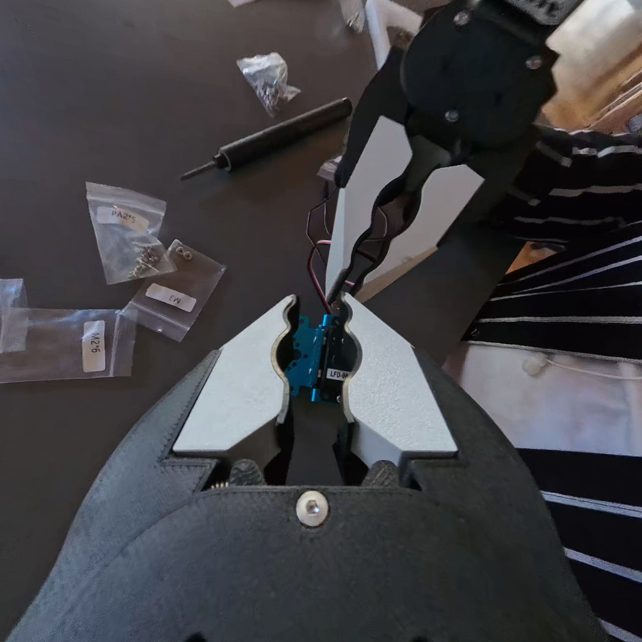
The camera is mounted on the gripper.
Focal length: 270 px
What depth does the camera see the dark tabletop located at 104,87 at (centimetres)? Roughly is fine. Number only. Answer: 20
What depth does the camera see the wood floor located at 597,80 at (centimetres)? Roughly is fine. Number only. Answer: 314
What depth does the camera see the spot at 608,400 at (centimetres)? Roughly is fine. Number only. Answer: 19
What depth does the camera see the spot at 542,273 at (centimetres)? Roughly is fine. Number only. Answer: 29
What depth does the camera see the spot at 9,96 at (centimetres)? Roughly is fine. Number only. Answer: 17
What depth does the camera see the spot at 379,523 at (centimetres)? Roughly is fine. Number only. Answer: 5
